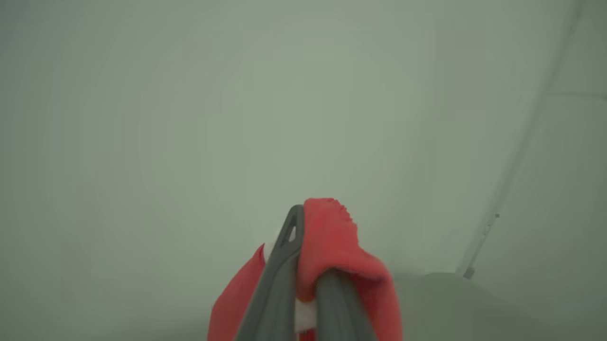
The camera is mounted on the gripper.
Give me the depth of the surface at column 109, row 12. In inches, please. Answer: about 10.2 in
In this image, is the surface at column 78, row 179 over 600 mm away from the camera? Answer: nope
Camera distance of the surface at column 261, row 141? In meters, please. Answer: about 0.406 m
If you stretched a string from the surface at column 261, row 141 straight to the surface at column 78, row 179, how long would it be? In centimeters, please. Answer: about 26.1 cm
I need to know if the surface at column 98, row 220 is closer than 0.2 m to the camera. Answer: nope
